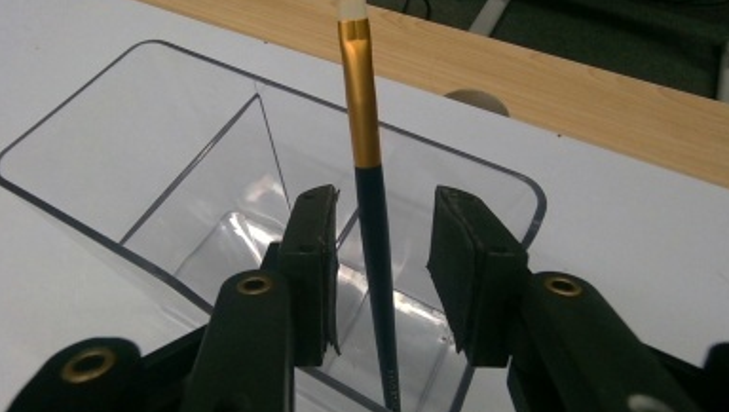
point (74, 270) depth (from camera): 0.195 m.
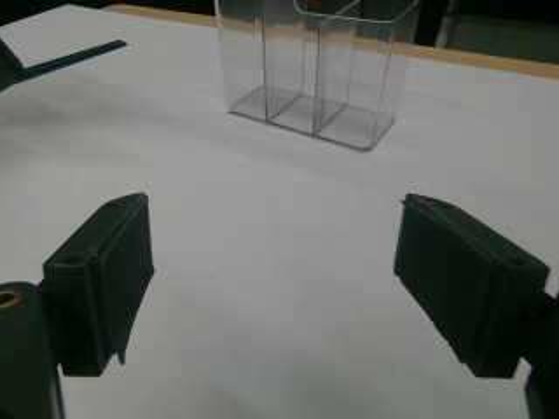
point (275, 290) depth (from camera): 0.188 m.
